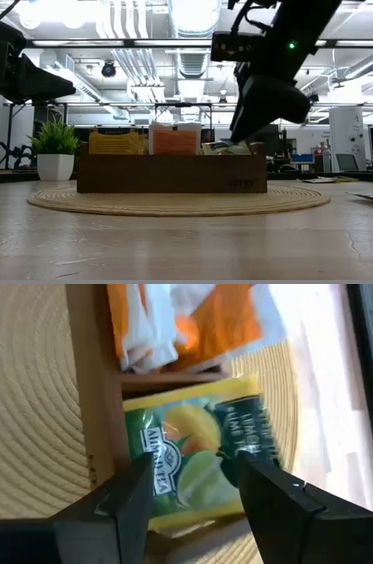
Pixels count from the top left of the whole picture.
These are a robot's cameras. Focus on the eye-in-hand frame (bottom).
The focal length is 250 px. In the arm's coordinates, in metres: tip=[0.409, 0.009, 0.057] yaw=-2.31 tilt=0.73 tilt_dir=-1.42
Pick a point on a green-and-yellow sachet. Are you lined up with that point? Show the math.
Green-and-yellow sachet: at (197, 464)
Spot straight below the gripper: (192, 467)
Offset right in the picture ~ 0.003 m
Offset up in the picture ~ 0.001 m
Picture right, in the arm's axes = (cos(yaw), sin(yaw)) = (cos(-2.31), sin(-2.31)) = (-0.674, -0.739)
Picture up, in the arm's axes = (-sin(yaw), cos(yaw)) = (0.739, -0.674)
Move = offset right * picture right + offset up * picture up = 0.003 * (-0.674, -0.739) + 0.001 * (0.739, -0.674) = (-0.001, -0.003) m
Target = tip + move = (0.409, 0.009) + (-0.001, -0.003) = (0.408, 0.006) m
Distance to move = sqrt((-0.001)**2 + (-0.003)**2) = 0.003 m
Lined up (within 0.02 m)? 0.003 < 0.02, so yes
